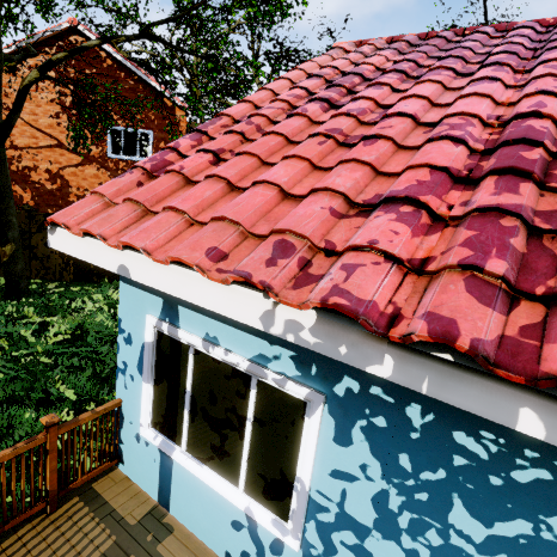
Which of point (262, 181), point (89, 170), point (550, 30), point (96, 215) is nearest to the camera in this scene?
point (262, 181)

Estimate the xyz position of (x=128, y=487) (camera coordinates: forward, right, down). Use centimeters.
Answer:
(435, -172, 237)

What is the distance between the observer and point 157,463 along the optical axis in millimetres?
4129

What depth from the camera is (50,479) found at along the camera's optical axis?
3.77 metres

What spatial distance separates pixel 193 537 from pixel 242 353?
2.16 meters

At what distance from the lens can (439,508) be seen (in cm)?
255

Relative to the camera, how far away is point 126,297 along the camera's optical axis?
4.02 m

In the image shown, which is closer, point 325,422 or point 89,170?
point 325,422

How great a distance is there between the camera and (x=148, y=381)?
13.1 feet

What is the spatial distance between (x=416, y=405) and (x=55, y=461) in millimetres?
3502

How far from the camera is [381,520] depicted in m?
2.78

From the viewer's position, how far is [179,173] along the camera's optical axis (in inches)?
142

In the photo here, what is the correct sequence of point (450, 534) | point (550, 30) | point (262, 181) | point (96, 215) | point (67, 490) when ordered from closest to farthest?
point (450, 534)
point (262, 181)
point (96, 215)
point (67, 490)
point (550, 30)

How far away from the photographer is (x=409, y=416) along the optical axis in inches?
101

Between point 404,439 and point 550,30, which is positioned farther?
point 550,30

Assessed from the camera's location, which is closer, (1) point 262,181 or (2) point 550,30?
(1) point 262,181

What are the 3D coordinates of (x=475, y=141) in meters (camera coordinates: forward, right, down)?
(3.14, 1.56, -1.10)

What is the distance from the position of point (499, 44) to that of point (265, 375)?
194 inches

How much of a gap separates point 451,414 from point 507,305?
0.87 metres

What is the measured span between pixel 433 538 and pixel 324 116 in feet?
12.7

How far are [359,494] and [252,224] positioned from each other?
6.78ft

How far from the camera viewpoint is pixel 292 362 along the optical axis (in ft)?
9.80

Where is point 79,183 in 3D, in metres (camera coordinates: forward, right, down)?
(17.14, -9.41, -4.50)
